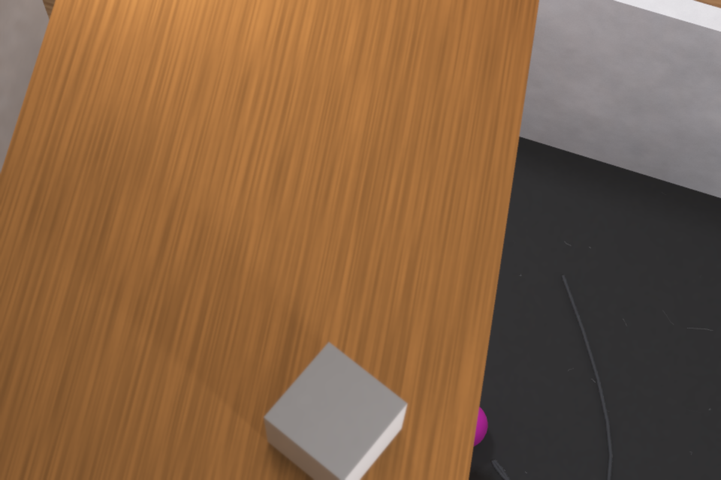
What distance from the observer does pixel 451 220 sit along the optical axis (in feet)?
1.534

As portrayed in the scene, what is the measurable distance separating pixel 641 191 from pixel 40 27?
2.069ft

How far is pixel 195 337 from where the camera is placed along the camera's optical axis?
44.8 centimetres

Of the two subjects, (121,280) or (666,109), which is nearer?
(121,280)

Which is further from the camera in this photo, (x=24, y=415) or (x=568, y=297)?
(x=568, y=297)

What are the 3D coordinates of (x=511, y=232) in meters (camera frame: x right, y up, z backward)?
(0.137, 0.007, -1.168)

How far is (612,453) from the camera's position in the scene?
1.090 metres

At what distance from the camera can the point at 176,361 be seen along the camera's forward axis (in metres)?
0.444

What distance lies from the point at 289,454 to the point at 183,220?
96 millimetres

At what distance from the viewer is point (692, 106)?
106.7cm

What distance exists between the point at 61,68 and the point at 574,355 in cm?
72.5

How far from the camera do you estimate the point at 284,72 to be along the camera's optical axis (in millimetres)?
489

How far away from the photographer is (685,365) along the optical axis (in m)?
1.124

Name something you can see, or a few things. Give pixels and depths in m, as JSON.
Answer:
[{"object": "cube", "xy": [334, 418], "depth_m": 0.405}]

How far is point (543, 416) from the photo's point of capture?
1.103 m

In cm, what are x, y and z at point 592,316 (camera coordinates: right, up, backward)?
(20.5, -6.8, -113.9)

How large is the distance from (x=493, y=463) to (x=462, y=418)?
2.168 ft

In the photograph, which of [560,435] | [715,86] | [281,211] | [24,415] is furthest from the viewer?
[560,435]
